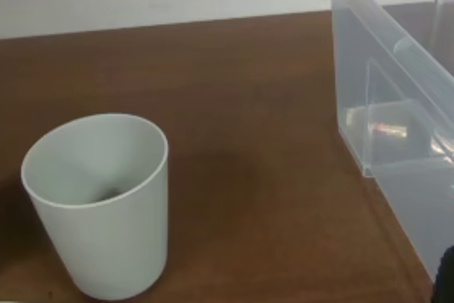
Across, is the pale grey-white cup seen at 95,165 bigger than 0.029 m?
yes

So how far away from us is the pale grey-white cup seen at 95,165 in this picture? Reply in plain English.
From the lens, the pale grey-white cup seen at 95,165 is about 0.319 m away.

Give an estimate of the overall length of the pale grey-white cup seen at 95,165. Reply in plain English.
The longest measurement of the pale grey-white cup seen at 95,165 is around 0.101 m.

